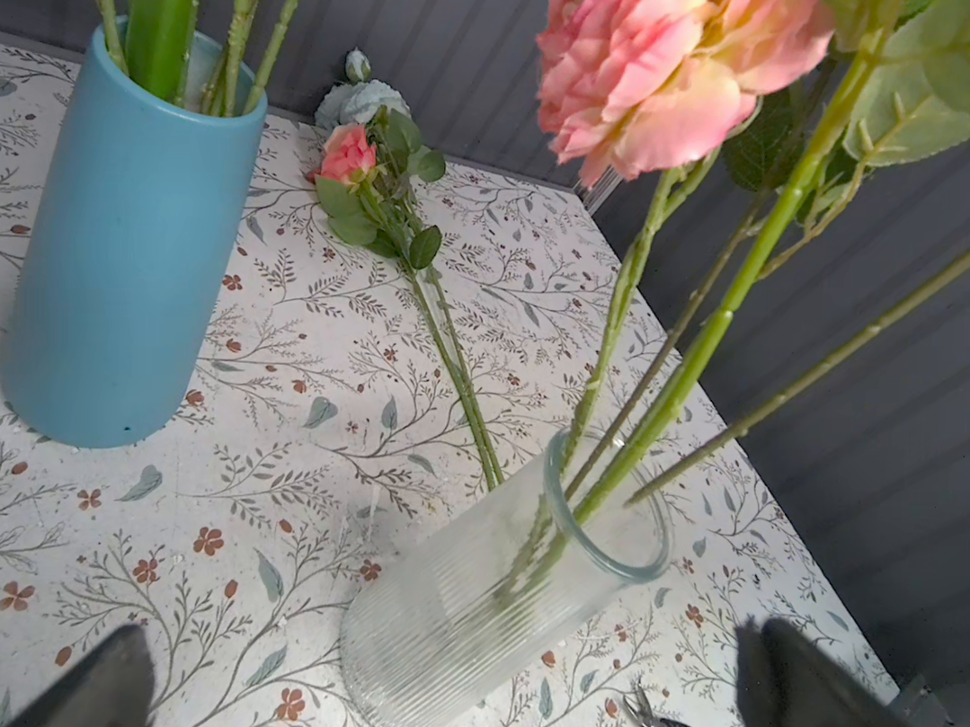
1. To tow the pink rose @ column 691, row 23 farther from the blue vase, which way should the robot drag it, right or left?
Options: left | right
right
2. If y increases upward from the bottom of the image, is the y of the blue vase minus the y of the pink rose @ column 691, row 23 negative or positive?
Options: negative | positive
negative
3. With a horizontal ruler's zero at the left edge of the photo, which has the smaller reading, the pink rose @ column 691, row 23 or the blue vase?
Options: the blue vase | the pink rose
the blue vase
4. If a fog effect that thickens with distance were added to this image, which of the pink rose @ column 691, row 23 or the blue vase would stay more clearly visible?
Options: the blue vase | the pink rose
the pink rose
